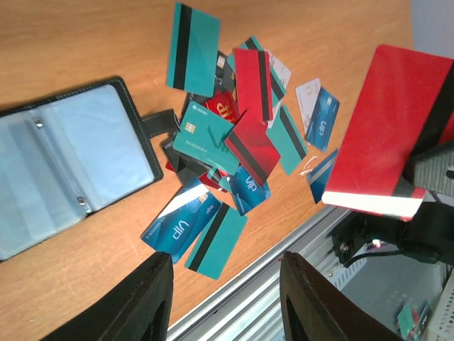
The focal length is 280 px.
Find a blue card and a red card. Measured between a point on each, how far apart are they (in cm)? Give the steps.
Blue card: at (317, 135), depth: about 41.5 cm
Red card: at (251, 62), depth: about 33.0 cm
Gap in the image plane: about 13.2 cm
Depth gap = 41.5 - 33.0 = 8.5 cm
Distance = sqrt(gap in the image plane^2 + depth gap^2) = sqrt(13.2^2 + 8.5^2) = 15.7 cm
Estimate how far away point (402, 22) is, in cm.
52.3
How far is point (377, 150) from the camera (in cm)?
14.5
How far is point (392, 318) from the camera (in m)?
0.614
